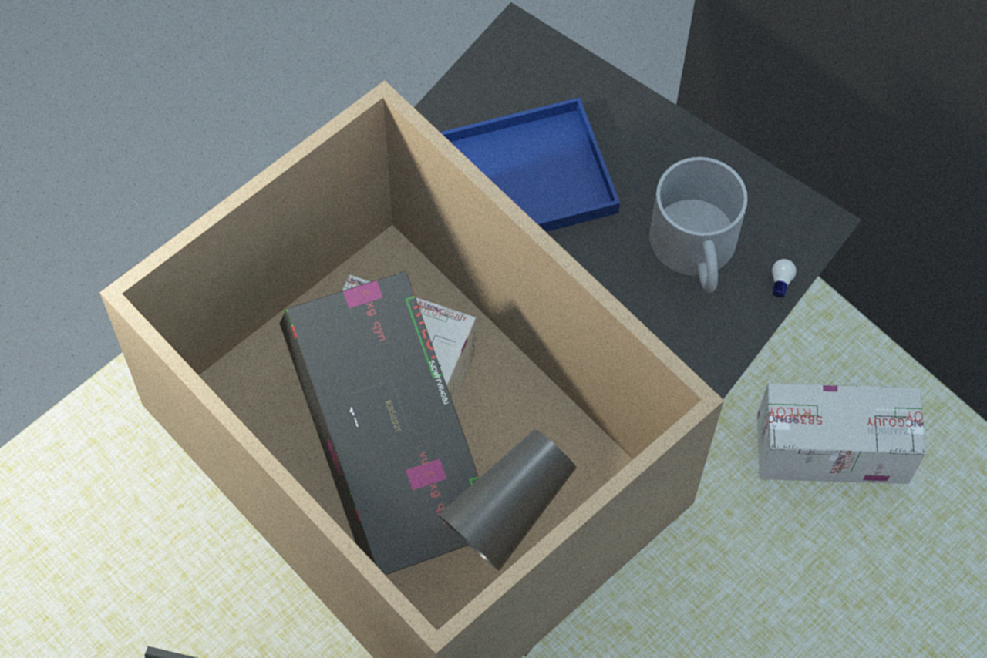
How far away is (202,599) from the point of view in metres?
1.634

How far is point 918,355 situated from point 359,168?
0.938 meters

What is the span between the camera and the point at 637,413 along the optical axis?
1.610 metres

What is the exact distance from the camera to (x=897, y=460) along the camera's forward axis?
1640 millimetres

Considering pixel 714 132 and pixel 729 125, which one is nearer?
pixel 714 132

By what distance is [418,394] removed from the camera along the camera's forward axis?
1.593 m

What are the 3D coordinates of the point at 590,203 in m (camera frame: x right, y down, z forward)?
(0.092, -0.119, 1.808)

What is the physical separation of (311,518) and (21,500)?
1.201 feet

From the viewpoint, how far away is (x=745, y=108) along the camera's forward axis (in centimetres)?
226.3

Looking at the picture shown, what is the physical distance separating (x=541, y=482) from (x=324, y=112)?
3.905 feet

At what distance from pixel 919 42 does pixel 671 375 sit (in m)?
0.601

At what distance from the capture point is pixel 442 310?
1673mm

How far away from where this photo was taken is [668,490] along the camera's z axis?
1565 mm

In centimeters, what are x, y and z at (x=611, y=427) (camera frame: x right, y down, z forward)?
(10.4, 8.7, 168.1)

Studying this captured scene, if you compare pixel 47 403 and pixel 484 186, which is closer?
pixel 484 186

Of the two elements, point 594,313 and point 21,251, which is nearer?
point 594,313

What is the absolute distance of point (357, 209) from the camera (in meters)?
1.717
